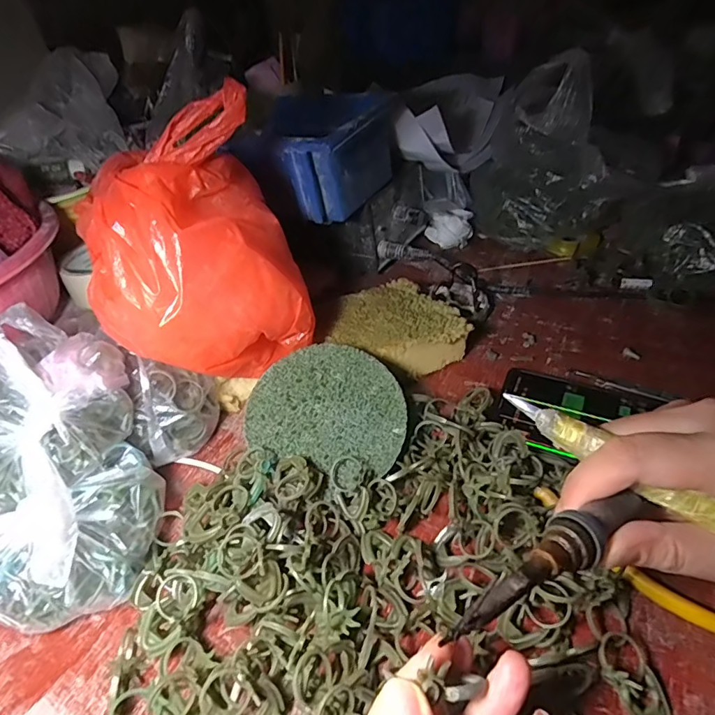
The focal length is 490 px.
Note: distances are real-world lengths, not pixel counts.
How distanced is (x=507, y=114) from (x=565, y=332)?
0.24 m

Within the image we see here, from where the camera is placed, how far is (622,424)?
241 millimetres

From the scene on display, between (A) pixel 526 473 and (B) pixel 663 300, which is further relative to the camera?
(B) pixel 663 300

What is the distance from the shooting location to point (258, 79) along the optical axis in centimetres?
74.5

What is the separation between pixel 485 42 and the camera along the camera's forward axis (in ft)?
2.33

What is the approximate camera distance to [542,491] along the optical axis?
0.31 metres

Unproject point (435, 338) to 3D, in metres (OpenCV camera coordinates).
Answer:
(0.062, -0.015, 0.388)

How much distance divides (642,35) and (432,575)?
2.264ft

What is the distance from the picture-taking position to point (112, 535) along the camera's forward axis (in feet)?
0.91

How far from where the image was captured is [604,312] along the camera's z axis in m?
0.45

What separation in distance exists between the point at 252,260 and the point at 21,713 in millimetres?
273

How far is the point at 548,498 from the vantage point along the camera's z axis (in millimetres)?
306

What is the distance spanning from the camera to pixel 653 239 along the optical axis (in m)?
0.47

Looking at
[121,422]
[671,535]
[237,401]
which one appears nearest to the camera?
[671,535]

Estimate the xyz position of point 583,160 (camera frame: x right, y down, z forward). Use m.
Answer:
(0.222, -0.193, 0.482)

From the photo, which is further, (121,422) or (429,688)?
(121,422)

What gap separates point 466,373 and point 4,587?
336 mm

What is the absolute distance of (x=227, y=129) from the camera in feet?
0.99

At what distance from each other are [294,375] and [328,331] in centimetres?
6.6

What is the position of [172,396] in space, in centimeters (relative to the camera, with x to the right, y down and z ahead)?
(-13.0, 2.7, 34.3)

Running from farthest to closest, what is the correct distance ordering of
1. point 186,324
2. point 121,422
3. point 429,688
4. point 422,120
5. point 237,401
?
point 422,120 → point 237,401 → point 121,422 → point 186,324 → point 429,688

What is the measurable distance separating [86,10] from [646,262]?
143.0cm

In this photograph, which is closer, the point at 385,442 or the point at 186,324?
the point at 186,324
